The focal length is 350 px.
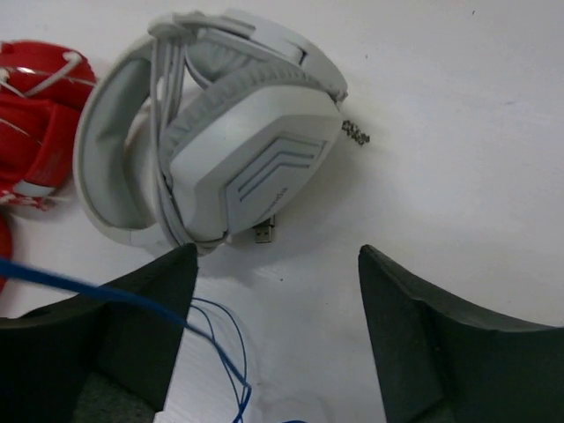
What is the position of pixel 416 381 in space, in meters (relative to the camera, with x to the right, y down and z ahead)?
(0.030, 0.041, 0.082)

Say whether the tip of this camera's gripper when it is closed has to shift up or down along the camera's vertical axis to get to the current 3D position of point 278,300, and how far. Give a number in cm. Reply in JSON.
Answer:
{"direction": "down", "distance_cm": 4.4}

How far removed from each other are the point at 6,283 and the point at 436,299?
33.7 centimetres

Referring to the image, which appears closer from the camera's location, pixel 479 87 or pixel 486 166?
pixel 486 166

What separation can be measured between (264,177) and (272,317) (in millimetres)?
105

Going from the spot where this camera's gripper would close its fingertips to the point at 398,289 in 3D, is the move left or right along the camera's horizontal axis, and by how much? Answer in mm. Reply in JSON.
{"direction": "right", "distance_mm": 36}

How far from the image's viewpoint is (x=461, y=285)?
21.9cm

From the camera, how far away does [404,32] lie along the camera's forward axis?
0.295 m

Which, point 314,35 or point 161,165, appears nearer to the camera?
point 161,165

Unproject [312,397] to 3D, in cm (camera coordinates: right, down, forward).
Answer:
(1.4, 11.8, 21.5)

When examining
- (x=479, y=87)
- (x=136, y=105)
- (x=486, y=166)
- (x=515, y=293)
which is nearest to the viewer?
(x=515, y=293)

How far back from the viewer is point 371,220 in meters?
0.245

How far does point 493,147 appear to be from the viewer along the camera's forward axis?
245 millimetres

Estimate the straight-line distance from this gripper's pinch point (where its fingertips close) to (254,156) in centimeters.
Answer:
5.2

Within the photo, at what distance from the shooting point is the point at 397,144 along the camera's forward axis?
0.261 meters

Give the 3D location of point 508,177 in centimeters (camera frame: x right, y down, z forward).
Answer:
(15.0, -2.2, 23.6)

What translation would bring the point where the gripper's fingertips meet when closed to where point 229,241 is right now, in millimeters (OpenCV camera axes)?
(-40, 5, 112)

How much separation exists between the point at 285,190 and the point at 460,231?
124 mm

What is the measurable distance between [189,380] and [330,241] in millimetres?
135

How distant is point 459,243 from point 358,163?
0.296 ft

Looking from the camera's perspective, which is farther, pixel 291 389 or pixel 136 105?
pixel 136 105

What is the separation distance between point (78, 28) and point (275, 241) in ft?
1.140

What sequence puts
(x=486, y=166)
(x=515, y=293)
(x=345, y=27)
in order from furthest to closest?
(x=345, y=27) > (x=486, y=166) > (x=515, y=293)

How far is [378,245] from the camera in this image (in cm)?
23.9

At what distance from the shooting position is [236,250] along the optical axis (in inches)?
10.16

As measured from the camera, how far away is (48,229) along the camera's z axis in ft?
0.983

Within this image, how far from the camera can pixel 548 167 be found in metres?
0.233
